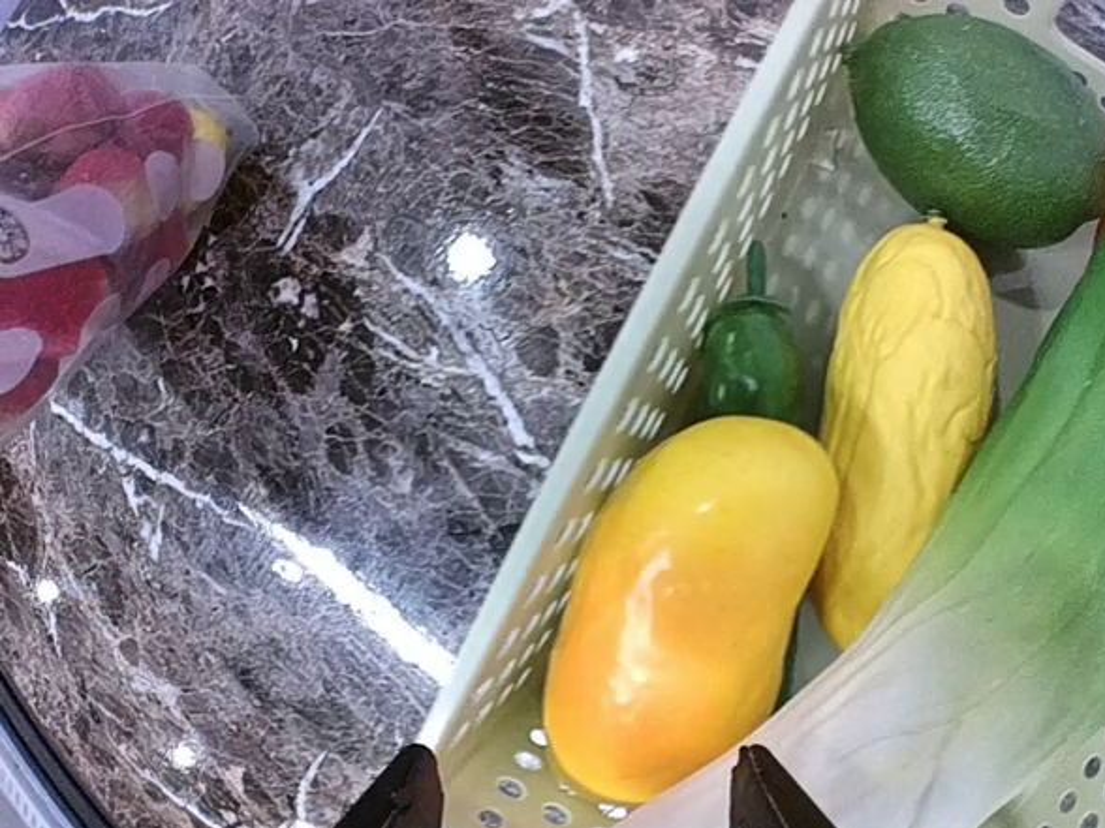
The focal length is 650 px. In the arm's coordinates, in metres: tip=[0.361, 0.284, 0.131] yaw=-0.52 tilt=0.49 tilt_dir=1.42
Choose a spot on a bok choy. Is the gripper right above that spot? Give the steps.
Bok choy: pixel (1049, 596)
Going straight down, the gripper lands at: (625, 682)
Offset right in the picture ≈ 0.099 m
Offset up in the picture ≈ 0.019 m
Picture right, in the arm's axes = (cos(yaw), sin(yaw)) = (cos(-0.52), sin(-0.52)) = (0.868, -0.497)
Picture up, in the arm's axes = (-sin(yaw), cos(yaw)) = (0.497, 0.868)
Move = offset right × picture right + offset up × picture up = 0.099 × (0.868, -0.497) + 0.019 × (0.497, 0.868) = (0.095, -0.033) m
Goal = tip + move = (0.361, 0.284) + (0.095, -0.033) = (0.456, 0.251) m
Distance to move = √(0.095² + (-0.033)²) = 0.101 m
Lined up (within 0.02 m)? 0.101 ≥ 0.02, so no
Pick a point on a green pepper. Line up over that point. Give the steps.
Green pepper: pixel (748, 352)
Going straight down, the gripper lands at: (625, 682)
Offset right in the picture ≈ 0.030 m
Offset up in the picture ≈ 0.078 m
Picture right, in the arm's axes = (cos(yaw), sin(yaw)) = (cos(-0.52), sin(-0.52)) = (0.868, -0.497)
Picture up, in the arm's axes = (-sin(yaw), cos(yaw)) = (0.497, 0.868)
Move = offset right × picture right + offset up × picture up = 0.030 × (0.868, -0.497) + 0.078 × (0.497, 0.868) = (0.065, 0.053) m
Goal = tip + move = (0.361, 0.284) + (0.065, 0.053) = (0.426, 0.337) m
Distance to move = √(0.065² + 0.053²) = 0.084 m
Lined up before moving (within 0.02 m)? 0.084 ≥ 0.02, so no
